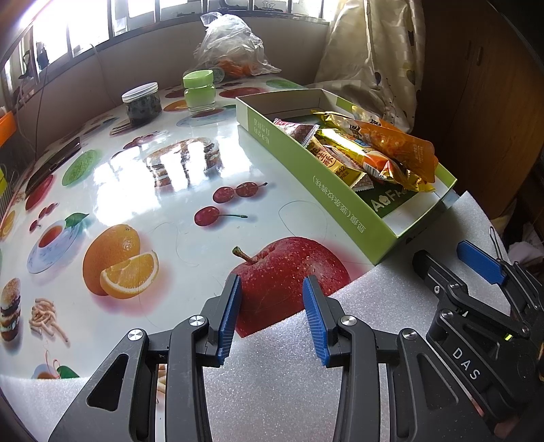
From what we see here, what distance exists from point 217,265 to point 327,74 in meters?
0.751

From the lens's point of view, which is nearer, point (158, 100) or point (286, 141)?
point (286, 141)

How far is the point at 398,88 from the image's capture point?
0.443 metres

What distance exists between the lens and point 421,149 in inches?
5.25

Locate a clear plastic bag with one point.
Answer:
(231,47)

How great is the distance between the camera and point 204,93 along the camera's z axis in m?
0.275

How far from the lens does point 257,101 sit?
0.794ft

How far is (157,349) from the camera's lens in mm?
63

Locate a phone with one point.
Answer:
[54,163]

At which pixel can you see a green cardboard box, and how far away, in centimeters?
(306, 177), 17.1 centimeters

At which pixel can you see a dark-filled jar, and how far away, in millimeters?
[141,103], 260 millimeters

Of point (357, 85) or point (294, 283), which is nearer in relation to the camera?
point (294, 283)

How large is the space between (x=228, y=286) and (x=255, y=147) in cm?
16.3

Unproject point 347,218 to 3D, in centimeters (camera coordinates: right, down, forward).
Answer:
(5.6, -0.7, 14.5)

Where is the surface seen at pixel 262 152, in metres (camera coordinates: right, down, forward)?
(-0.008, -0.081, 0.212)

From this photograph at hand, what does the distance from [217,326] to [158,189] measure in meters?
0.153

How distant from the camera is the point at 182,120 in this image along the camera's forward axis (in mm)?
271

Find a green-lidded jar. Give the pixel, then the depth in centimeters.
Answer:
(199,91), 26.9 centimeters

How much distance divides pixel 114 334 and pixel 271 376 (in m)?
0.106

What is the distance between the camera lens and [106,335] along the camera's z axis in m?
0.097

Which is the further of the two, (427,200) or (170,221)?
(427,200)

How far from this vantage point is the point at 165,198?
0.170 meters
